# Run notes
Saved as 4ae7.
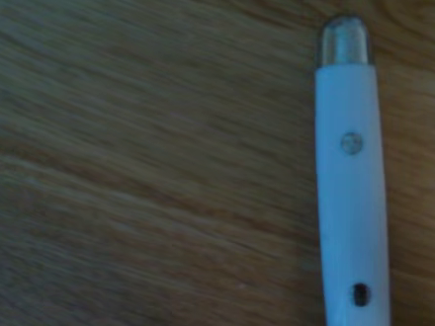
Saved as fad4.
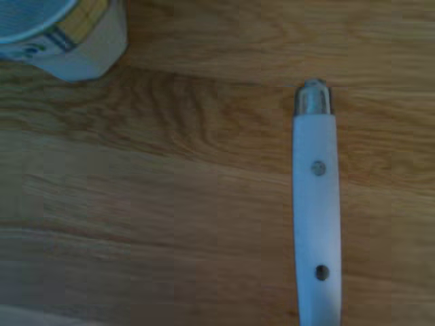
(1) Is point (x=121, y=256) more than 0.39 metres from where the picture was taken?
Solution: No.
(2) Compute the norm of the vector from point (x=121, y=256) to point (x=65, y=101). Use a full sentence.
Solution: The distance of point (x=121, y=256) from point (x=65, y=101) is about 0.100 metres.
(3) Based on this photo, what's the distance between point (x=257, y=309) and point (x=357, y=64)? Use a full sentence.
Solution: The estimated distance from point (x=357, y=64) to point (x=257, y=309) is 0.154 metres.
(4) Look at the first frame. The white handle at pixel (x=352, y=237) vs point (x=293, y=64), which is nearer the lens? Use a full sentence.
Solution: Measured from the camera, the closer of the white handle at pixel (x=352, y=237) and point (x=293, y=64) is the white handle at pixel (x=352, y=237).
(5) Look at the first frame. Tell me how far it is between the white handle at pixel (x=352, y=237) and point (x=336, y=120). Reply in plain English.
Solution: Straight-line distance, the white handle at pixel (x=352, y=237) to point (x=336, y=120): 0.028 metres.
